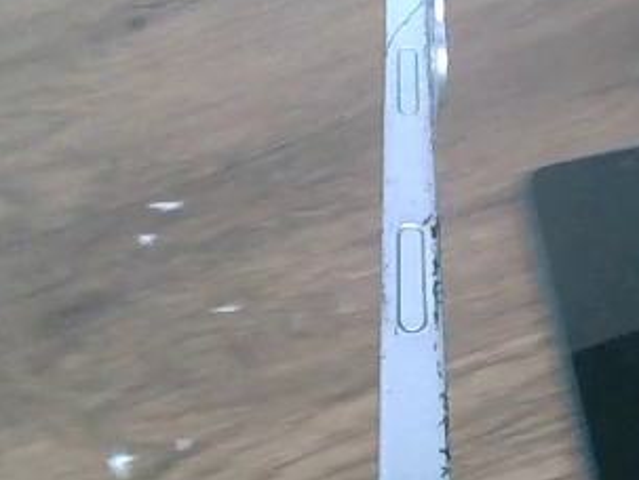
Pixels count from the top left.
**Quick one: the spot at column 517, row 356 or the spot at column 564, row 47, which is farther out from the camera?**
spot at column 564, row 47

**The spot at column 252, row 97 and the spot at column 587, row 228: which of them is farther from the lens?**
spot at column 252, row 97

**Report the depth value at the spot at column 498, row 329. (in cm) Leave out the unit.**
30.8

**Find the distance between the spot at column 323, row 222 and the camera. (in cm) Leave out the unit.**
36.3

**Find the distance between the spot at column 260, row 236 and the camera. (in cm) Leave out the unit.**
36.9

